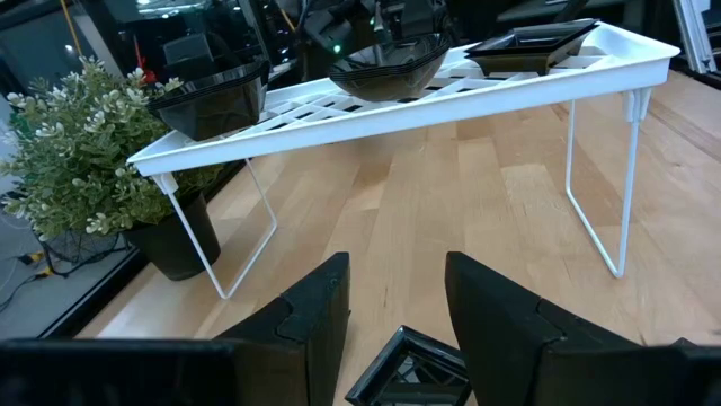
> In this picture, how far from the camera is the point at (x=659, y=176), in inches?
The point at (x=659, y=176) sits about 13.7 in away.
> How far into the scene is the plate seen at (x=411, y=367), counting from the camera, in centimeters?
Approximately 23.6 cm.
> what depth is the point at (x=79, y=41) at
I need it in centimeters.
Close to 330.8 cm.
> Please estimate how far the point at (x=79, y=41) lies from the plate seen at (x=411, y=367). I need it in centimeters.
Roughly 436.1 cm in a straight line.
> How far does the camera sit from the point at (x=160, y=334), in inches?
Close to 13.0 in.
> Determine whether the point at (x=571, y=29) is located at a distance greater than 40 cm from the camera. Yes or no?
No.
